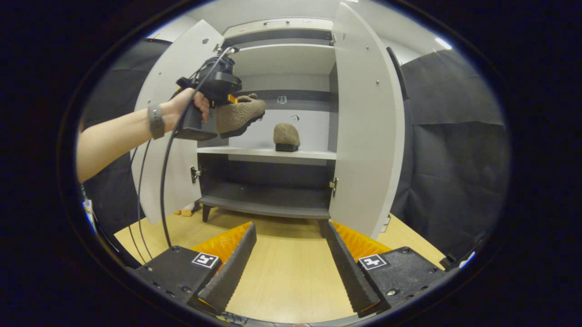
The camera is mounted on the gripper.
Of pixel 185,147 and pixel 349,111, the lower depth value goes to pixel 349,111.
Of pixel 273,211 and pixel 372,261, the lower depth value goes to pixel 372,261.
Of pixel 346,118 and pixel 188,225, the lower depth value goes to pixel 346,118.
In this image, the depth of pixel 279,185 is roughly 63.1 centimetres.
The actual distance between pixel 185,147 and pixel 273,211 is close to 35.4 centimetres.
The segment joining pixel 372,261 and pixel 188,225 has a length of 60.5 centimetres.
